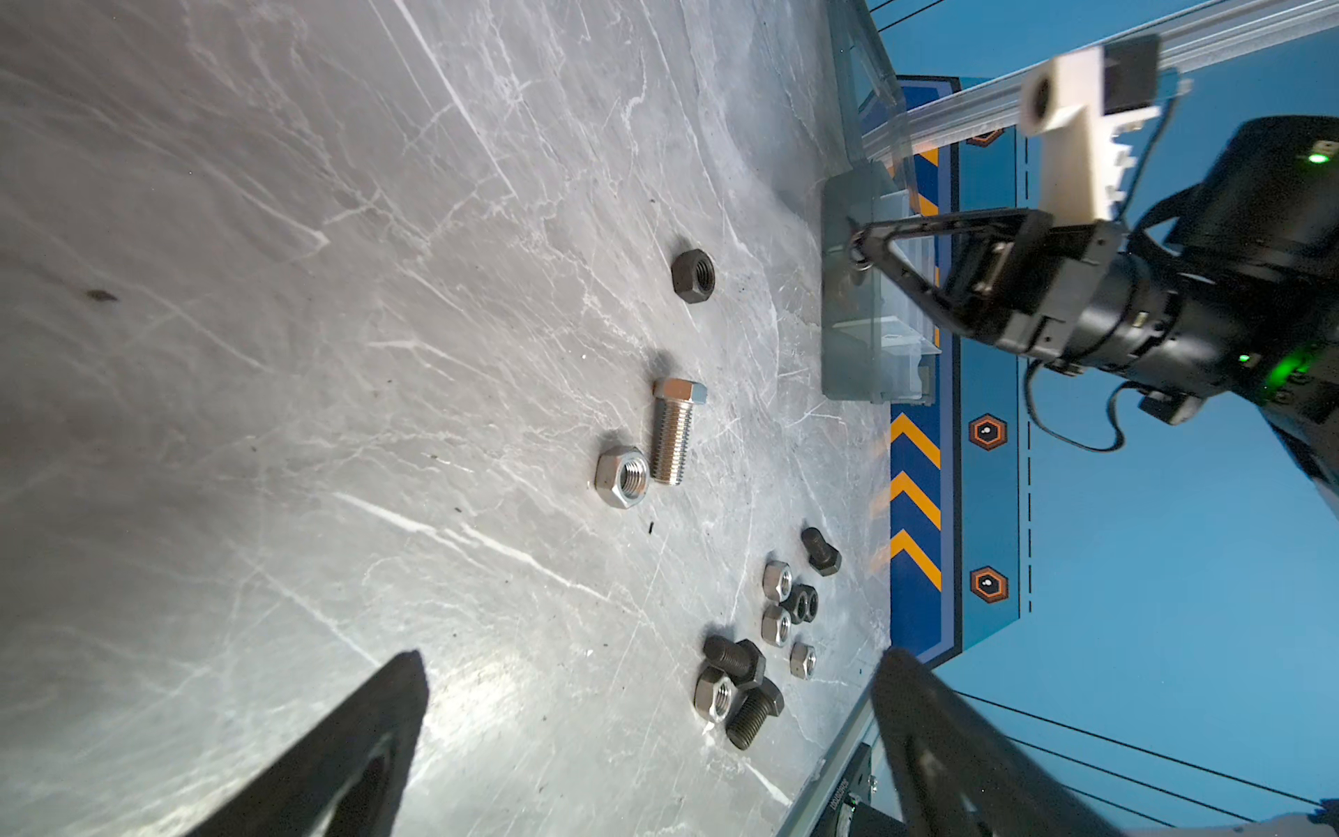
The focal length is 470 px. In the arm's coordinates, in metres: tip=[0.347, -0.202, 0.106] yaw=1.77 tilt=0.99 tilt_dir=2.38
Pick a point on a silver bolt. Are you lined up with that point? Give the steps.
Silver bolt: pixel (681, 393)
Where the gripper would land, going straight down: (422, 585)
Gap right in the image ~ 0.115 m
Gap up in the image ~ 0.063 m
Image right, in the arm's axes = (cos(yaw), sin(yaw)) = (cos(1.77), sin(1.77)) = (-0.198, 0.980)
Image up, in the arm's axes = (-sin(yaw), cos(yaw)) = (-0.980, -0.198)
Move = gap right * image right + gap up * image up = 0.115 * (-0.198, 0.980) + 0.063 * (-0.980, -0.198) = (-0.085, 0.100) m
Target = tip + move = (0.347, -0.202) + (-0.085, 0.100) = (0.262, -0.102) m
Length of the move = sqrt((-0.085)**2 + 0.100**2) = 0.131 m
Lined up (within 0.02 m)? 0.131 >= 0.02, so no
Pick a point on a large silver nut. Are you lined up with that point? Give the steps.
Large silver nut: pixel (621, 469)
Where the gripper would land, going straight down: (422, 585)
Gap right in the image ~ 0.081 m
Gap up in the image ~ 0.029 m
Image right, in the arm's axes = (cos(yaw), sin(yaw)) = (cos(1.77), sin(1.77)) = (-0.198, 0.980)
Image up, in the arm's axes = (-sin(yaw), cos(yaw)) = (-0.980, -0.198)
Move = gap right * image right + gap up * image up = 0.081 * (-0.198, 0.980) + 0.029 * (-0.980, -0.198) = (-0.044, 0.074) m
Target = tip + move = (0.347, -0.202) + (-0.044, 0.074) = (0.303, -0.128) m
Length of the move = sqrt((-0.044)**2 + 0.074**2) = 0.086 m
Lined up (within 0.02 m)? 0.086 >= 0.02, so no
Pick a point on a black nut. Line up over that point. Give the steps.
Black nut: pixel (690, 271)
Where the gripper would land, going straight down: (422, 585)
Gap right in the image ~ 0.131 m
Gap up in the image ~ 0.124 m
Image right, in the arm's axes = (cos(yaw), sin(yaw)) = (cos(1.77), sin(1.77)) = (-0.198, 0.980)
Image up, in the arm's axes = (-sin(yaw), cos(yaw)) = (-0.980, -0.198)
Move = gap right * image right + gap up * image up = 0.131 * (-0.198, 0.980) + 0.124 * (-0.980, -0.198) = (-0.147, 0.104) m
Target = tip + move = (0.347, -0.202) + (-0.147, 0.104) = (0.200, -0.098) m
Length of the move = sqrt((-0.147)**2 + 0.104**2) = 0.180 m
Lined up before moving (within 0.02 m)? 0.180 >= 0.02, so no
